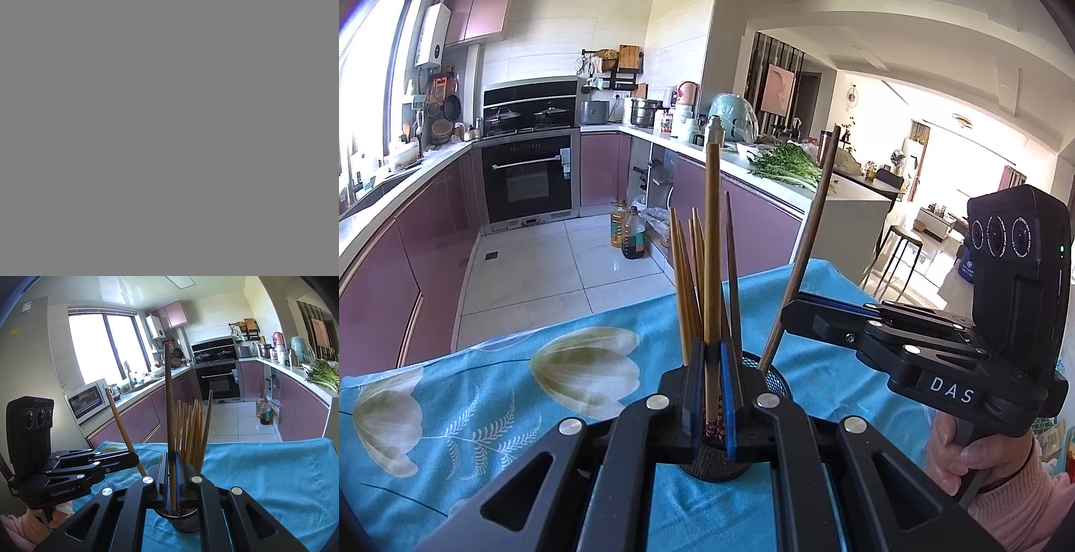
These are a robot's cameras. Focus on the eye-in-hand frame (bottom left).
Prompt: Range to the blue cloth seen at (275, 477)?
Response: about 0.20 meters

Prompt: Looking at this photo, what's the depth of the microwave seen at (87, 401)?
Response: about 0.86 meters

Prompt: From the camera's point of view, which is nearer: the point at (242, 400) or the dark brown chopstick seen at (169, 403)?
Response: the dark brown chopstick seen at (169, 403)

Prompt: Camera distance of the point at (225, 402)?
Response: about 2.31 meters

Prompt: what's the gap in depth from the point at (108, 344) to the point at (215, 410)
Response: about 0.70 meters

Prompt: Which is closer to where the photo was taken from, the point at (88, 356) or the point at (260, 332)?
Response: the point at (88, 356)

